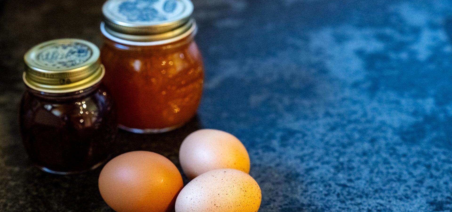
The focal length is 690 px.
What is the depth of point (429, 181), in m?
0.536
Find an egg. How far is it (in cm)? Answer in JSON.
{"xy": [212, 152], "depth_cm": 50.2}
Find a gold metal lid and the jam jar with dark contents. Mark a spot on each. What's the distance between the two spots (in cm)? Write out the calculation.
Gold metal lid: pixel (62, 65), depth ~ 50.3 cm
Jam jar with dark contents: pixel (66, 108), depth ~ 50.3 cm
Difference across the image ~ 3.1 cm
Depth difference = 50.3 - 50.3 = 0.0 cm
Total distance = sqrt(difference across the image**2 + depth difference**2) = sqrt(3.1**2 + 0.0**2) = 3.1 cm
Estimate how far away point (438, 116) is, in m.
0.618
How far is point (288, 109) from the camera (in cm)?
62.9
